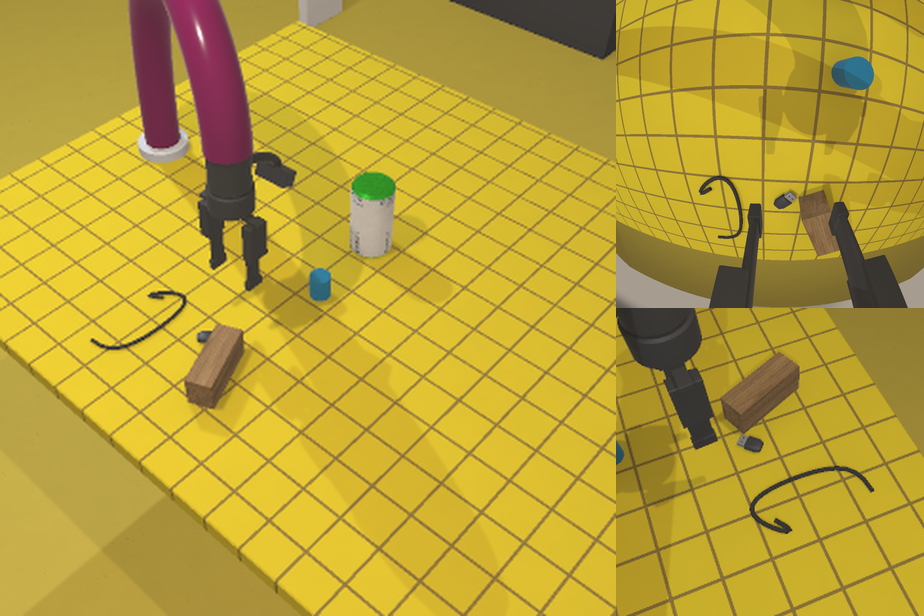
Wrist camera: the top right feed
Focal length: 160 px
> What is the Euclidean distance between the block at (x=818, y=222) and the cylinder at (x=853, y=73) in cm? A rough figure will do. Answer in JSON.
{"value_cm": 17}
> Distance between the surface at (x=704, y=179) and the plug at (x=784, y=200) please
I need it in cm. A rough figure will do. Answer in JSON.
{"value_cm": 12}
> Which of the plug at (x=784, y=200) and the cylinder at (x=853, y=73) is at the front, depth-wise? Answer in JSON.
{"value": "cylinder"}
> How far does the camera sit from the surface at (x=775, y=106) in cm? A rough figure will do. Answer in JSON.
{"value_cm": 17}
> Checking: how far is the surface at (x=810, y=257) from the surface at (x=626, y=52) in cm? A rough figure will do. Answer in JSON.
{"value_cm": 52}
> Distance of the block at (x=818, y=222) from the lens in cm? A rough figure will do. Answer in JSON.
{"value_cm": 19}
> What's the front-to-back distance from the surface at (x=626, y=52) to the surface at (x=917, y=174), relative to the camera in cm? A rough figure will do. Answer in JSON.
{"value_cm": 6}
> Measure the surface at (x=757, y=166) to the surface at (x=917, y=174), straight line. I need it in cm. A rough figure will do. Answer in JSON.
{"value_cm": 28}
